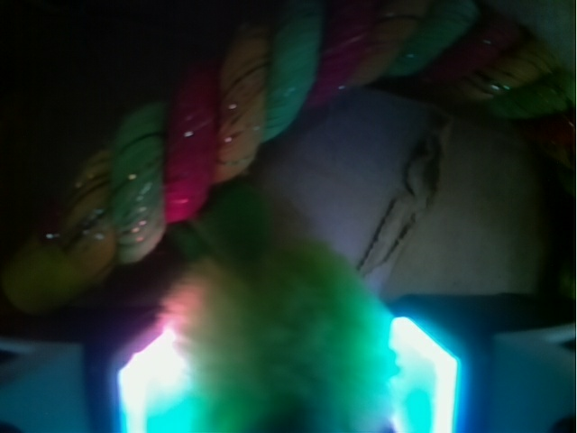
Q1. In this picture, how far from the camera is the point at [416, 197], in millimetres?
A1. 83

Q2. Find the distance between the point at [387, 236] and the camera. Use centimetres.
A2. 8.3

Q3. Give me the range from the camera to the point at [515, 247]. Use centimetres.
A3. 8.6

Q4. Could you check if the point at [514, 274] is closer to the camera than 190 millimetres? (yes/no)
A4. yes

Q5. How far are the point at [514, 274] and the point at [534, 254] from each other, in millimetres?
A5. 9

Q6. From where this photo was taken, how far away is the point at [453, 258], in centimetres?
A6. 8.5

